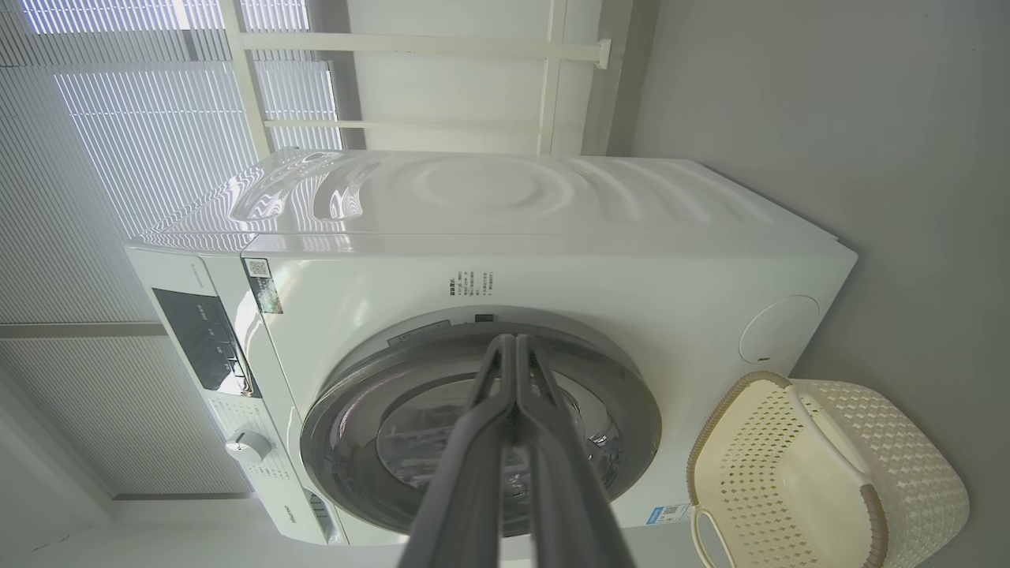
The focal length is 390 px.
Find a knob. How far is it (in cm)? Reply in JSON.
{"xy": [247, 446], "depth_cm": 55.2}
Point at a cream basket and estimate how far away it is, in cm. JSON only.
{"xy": [825, 487], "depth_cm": 51.9}
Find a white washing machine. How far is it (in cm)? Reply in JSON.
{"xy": [338, 278], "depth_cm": 40.8}
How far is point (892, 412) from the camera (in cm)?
41.5
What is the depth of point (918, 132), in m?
0.398
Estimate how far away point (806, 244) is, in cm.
46.0
